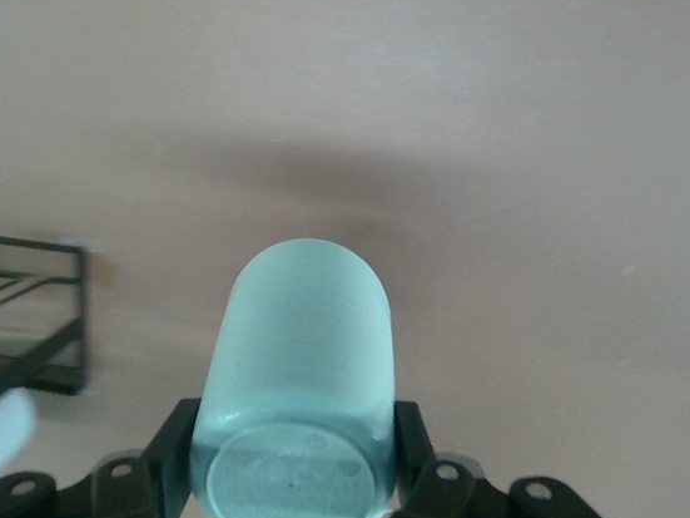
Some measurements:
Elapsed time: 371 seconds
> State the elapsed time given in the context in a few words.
371 seconds
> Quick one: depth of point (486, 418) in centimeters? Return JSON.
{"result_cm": 41.9}
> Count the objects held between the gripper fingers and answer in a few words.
One object
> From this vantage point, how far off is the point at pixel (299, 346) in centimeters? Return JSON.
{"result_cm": 14.0}
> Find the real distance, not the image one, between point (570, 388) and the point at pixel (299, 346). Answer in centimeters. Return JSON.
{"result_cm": 34.6}
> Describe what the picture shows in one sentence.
A pale mint-green cup-like object is held between two black gripper fingers above a plain greyish-beige surface, with a black frame-like object at the left edge.
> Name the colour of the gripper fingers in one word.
Black
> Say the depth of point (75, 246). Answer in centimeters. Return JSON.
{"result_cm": 38.0}
